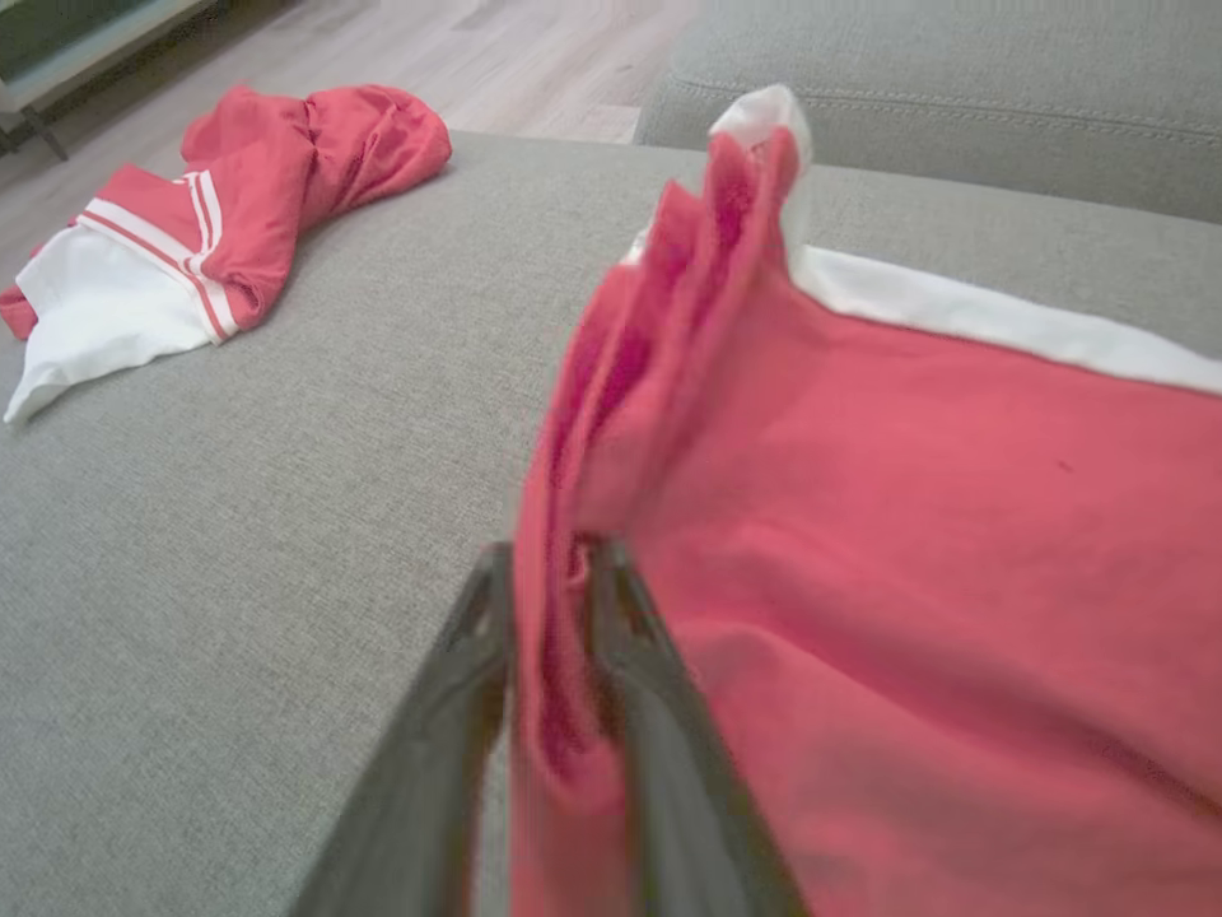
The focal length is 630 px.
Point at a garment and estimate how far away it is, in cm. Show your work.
Location: (155, 278)
Endpoints: (25, 362), (404, 93)
Size in pixels = √((404 − 25)² + (362 − 93)²) = 465 px
Physical size ≈ 25.9 cm
Distance from the camera = focal length × physical size / size in pixels = 630 × 25.9 / 465 = 35.1 cm
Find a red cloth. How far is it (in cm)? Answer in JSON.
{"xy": [292, 157], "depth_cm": 31.3}
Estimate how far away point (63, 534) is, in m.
0.25
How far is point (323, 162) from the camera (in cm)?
32.7
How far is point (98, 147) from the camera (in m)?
1.61
